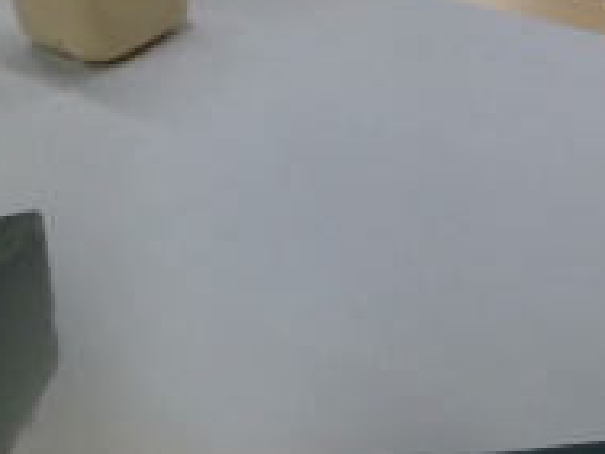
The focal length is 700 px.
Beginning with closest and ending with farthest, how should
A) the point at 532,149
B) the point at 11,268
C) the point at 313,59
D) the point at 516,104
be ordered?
the point at 11,268, the point at 532,149, the point at 516,104, the point at 313,59

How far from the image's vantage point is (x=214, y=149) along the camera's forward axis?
32.1cm

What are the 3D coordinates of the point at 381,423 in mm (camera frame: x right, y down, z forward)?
(23, 58, 209)

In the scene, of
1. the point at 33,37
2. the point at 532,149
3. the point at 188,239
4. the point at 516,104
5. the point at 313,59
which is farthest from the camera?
the point at 33,37

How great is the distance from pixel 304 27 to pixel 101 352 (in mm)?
246

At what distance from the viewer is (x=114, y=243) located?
27.8cm

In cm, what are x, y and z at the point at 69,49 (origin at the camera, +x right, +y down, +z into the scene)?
(-13.0, -9.9, 38.9)

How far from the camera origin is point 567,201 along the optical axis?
0.276 metres

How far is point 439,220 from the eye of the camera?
0.900ft

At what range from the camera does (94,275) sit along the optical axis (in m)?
0.266

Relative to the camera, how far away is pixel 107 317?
249 millimetres

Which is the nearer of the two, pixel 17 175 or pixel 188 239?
pixel 188 239

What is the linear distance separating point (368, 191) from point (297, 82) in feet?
0.328

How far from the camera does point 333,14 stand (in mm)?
424

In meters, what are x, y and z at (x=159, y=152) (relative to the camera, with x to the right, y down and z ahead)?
(-0.066, -0.034, 0.323)

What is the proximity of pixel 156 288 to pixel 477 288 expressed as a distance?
115mm

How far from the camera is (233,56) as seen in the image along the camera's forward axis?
389 mm

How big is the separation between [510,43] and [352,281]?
7.90 inches

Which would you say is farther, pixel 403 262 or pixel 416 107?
pixel 416 107

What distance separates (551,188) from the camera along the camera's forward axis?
0.284 metres

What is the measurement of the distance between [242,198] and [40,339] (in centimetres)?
20.9

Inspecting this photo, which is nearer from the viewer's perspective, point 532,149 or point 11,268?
point 11,268

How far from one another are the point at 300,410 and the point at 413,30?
0.849 feet
